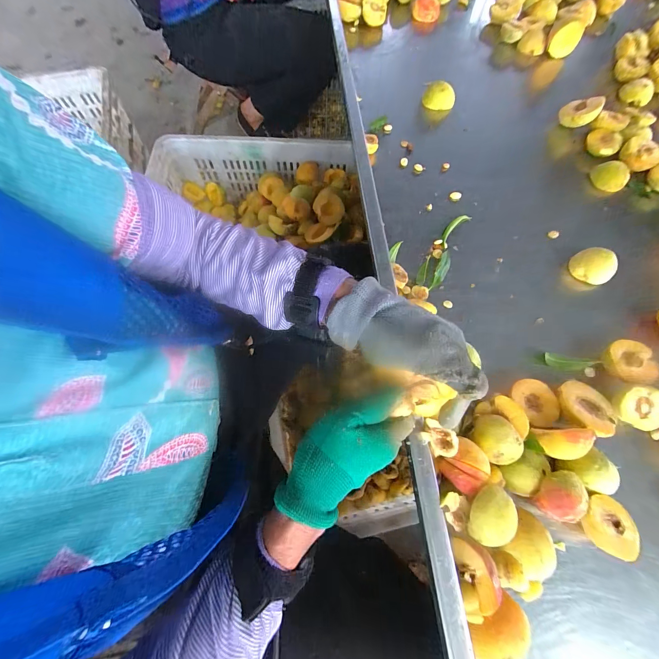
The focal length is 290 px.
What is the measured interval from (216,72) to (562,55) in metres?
0.94

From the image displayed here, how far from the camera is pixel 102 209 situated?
0.627 ft

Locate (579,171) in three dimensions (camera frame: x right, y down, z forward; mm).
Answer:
(475, -300, 558)

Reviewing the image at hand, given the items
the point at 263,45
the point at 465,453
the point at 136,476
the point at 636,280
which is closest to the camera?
the point at 136,476

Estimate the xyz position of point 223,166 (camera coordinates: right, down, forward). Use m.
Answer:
(-0.282, -0.436, 0.785)

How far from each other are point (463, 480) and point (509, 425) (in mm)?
82

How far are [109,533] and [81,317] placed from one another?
0.12m

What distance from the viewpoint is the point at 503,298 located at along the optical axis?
440 millimetres

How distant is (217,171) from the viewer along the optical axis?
80.2 centimetres

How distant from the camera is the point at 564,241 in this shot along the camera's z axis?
1.592 feet

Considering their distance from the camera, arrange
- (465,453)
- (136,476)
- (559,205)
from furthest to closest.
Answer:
(559,205) → (465,453) → (136,476)

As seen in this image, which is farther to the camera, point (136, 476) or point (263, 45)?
point (263, 45)

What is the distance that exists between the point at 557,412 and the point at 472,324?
14.4 centimetres

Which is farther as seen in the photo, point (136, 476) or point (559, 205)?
point (559, 205)

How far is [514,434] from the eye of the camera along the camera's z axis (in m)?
0.32

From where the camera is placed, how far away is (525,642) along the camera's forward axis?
26.8cm

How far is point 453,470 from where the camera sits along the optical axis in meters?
0.31

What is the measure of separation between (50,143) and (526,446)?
48.3 cm

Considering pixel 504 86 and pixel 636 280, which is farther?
pixel 504 86

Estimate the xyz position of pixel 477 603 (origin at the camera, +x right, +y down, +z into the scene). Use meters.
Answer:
(0.138, 0.254, 0.273)

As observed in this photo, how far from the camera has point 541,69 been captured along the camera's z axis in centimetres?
68.2

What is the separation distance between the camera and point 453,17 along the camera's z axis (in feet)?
2.46

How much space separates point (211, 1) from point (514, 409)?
1.17 m
